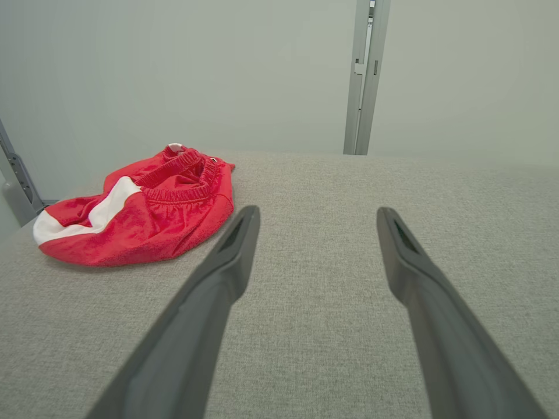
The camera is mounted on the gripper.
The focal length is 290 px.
distance camera pixel (11, 390)
No need to be exact. Answer in a sentence. The camera is 20 cm from pixel (11, 390).
distance camera pixel (114, 318)
No need to be exact. Answer in a sentence. The camera is 24 cm from pixel (114, 318).
distance camera pixel (485, 183)
No need to be exact. Answer in a sentence. The camera is 39 cm from pixel (485, 183).
distance camera pixel (381, 46)
No need to be exact. Answer in a sentence. The camera is 68 cm from pixel (381, 46).
distance camera pixel (469, 291)
No need to be exact. Answer in a sentence. The camera is 23 cm from pixel (469, 291).
distance camera pixel (380, 137)
No need to be exact. Answer in a sentence. The camera is 80 cm from pixel (380, 137).
how far apart pixel (380, 137) and pixel (119, 338)
No need to be exact. Tell me briefly. Straight line: 78 cm.
